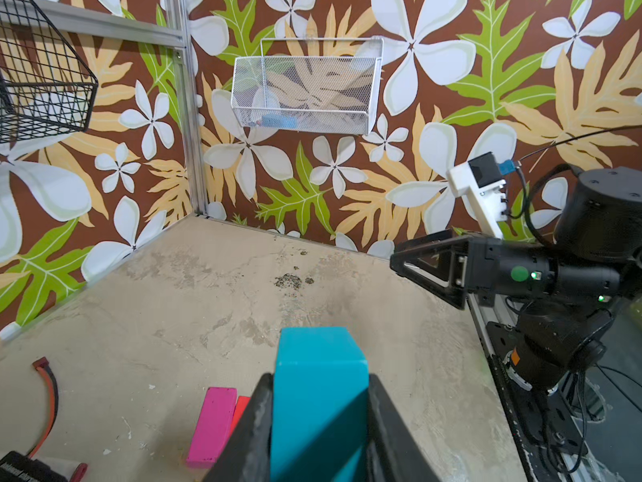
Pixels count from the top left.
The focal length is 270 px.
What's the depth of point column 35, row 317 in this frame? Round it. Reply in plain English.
It's about 45 cm away.
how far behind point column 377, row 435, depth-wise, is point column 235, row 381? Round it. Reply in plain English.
30 cm behind.
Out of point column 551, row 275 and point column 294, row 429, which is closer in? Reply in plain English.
Point column 294, row 429 is closer.
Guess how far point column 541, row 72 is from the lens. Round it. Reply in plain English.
Around 49 cm.
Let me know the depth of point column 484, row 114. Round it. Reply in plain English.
Around 54 cm.
